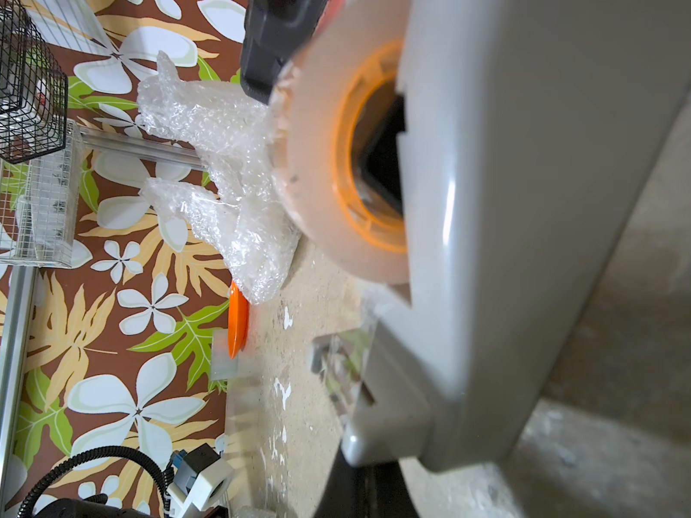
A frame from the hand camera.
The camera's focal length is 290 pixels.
Find the depth of the surface at column 165, row 106. -> 23.9 cm
Which has the larger depth value, the surface at column 460, row 103 or the surface at column 215, row 127? -> The surface at column 215, row 127
Estimate the distance between the camera and the surface at column 262, row 490. -> 33.7 cm
Depth estimate for the surface at column 288, row 499, please. -> 24.9 cm
Tell me the distance between the camera and the surface at column 56, row 252. -> 56.9 cm
